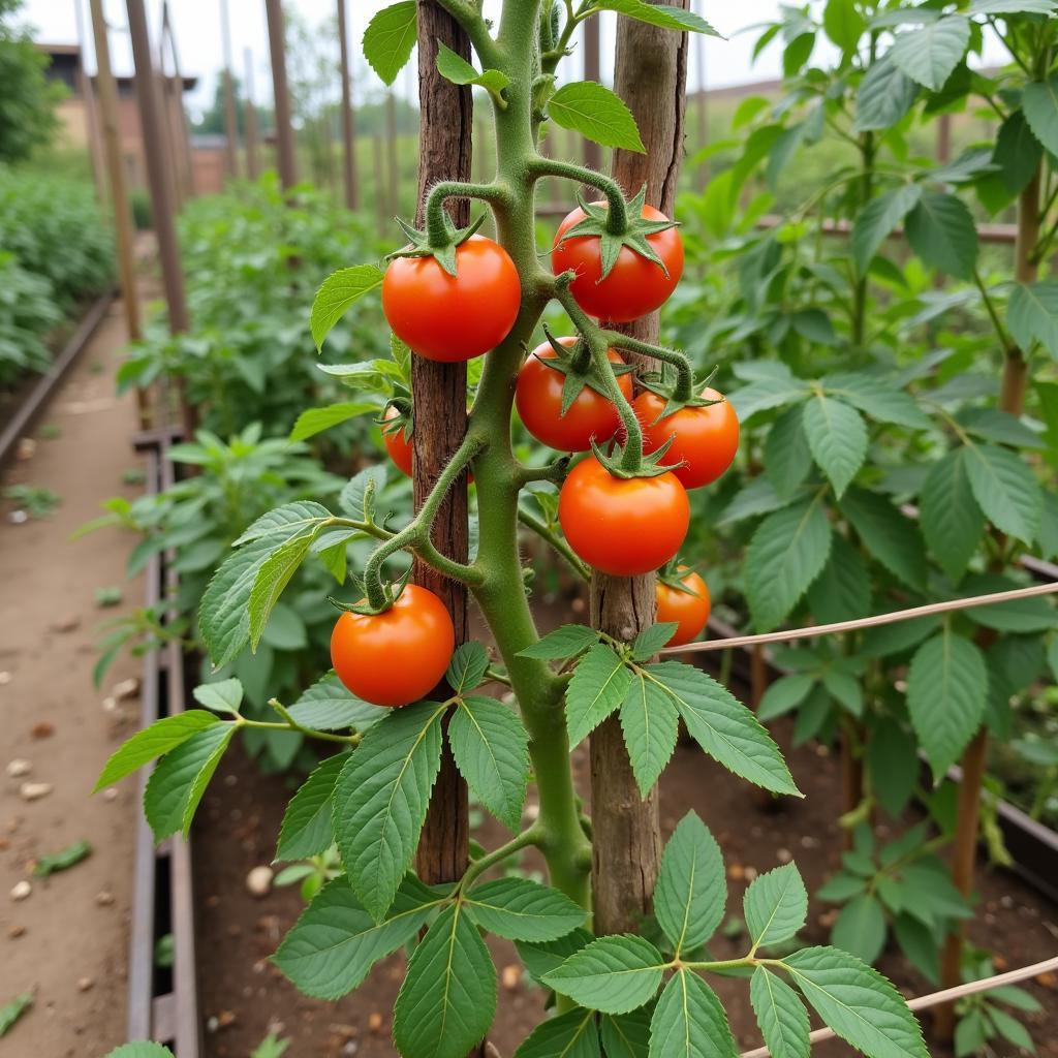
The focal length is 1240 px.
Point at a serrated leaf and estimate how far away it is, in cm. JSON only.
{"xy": [387, 801], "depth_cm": 55.1}
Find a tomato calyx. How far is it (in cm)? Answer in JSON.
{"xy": [622, 232], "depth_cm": 53.4}
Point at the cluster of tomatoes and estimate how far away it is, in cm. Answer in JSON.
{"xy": [589, 417], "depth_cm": 56.1}
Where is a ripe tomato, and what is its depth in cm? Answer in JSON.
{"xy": [453, 301], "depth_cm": 51.9}
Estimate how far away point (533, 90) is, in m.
0.557
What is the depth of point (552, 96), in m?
0.554
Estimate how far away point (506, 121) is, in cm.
55.2
